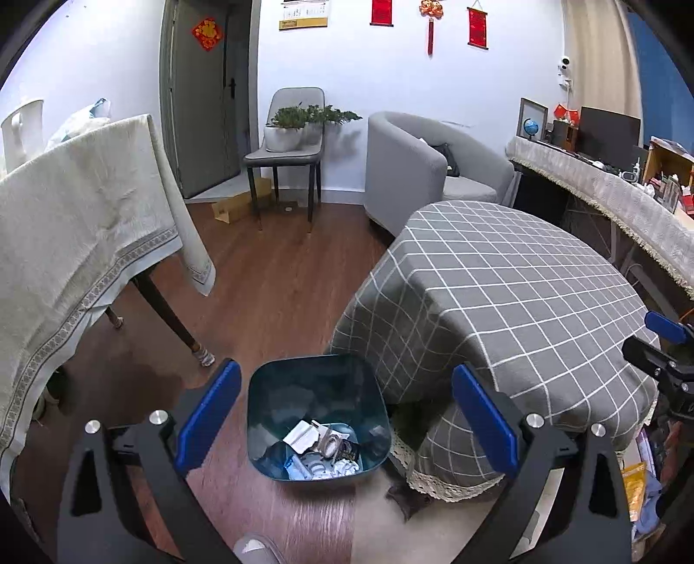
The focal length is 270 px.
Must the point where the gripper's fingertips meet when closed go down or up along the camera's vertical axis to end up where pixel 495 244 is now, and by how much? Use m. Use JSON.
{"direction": "up", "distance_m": 0.098}

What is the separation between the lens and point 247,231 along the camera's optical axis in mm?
1447

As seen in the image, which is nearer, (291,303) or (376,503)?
(376,503)

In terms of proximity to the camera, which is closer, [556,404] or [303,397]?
[556,404]

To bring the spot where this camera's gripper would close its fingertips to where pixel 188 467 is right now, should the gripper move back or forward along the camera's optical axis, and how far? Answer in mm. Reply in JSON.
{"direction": "back", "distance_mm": 77}

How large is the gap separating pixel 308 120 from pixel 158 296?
119.3cm

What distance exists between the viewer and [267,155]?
123.9cm

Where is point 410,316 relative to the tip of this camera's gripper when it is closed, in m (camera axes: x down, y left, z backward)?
(-0.002, -0.075, -0.164)

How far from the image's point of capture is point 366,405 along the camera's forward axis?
49.9 cm

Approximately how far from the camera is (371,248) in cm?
132.9

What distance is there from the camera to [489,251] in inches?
12.81

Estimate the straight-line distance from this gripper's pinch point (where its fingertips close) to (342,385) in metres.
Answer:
0.433

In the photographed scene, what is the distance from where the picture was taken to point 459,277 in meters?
0.273

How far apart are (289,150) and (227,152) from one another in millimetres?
1419

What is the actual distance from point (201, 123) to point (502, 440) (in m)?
2.680

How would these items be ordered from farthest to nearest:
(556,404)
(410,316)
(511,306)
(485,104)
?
(485,104), (410,316), (511,306), (556,404)

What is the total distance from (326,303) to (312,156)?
2.465 ft

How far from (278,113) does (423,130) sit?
2.767 ft

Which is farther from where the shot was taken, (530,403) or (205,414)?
(530,403)

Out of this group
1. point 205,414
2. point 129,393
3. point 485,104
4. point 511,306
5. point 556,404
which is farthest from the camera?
point 485,104

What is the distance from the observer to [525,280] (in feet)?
0.906

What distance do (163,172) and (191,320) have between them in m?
0.650

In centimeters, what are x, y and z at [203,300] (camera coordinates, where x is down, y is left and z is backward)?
(5.5, 57.6, -97.9)

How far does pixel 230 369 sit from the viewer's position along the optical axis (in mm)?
98

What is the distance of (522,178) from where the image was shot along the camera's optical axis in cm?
128.6

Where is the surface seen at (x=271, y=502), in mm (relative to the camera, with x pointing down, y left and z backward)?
(504, 173, -457)

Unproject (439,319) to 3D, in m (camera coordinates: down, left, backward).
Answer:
(0.029, -0.088, -0.235)
